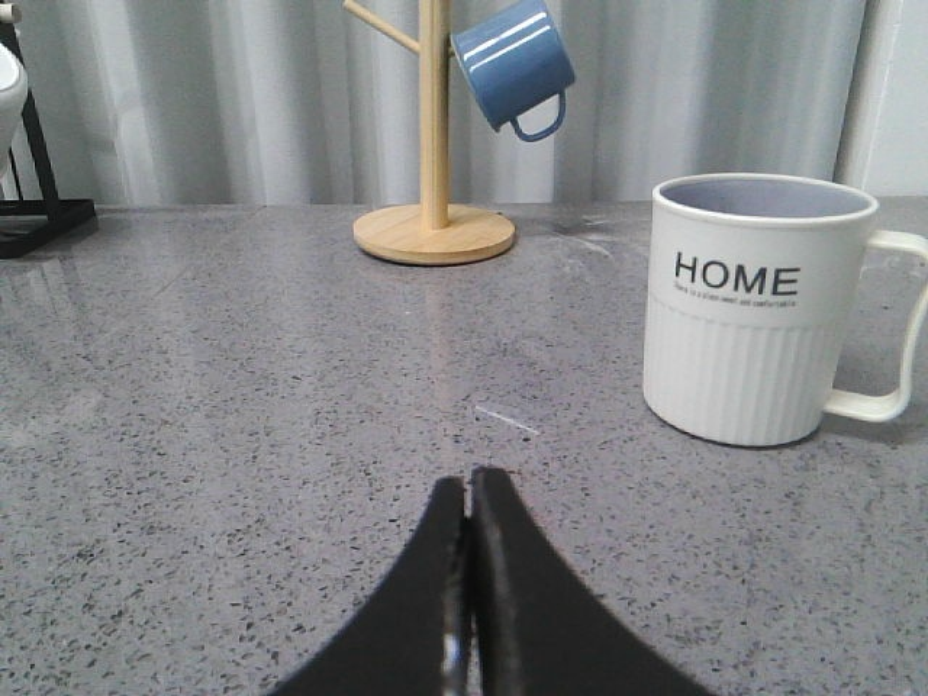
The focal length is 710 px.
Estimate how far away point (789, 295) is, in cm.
26.4
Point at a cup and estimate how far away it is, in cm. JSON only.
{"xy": [754, 308], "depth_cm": 26.9}
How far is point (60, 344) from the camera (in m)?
0.400
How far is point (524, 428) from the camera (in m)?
0.313
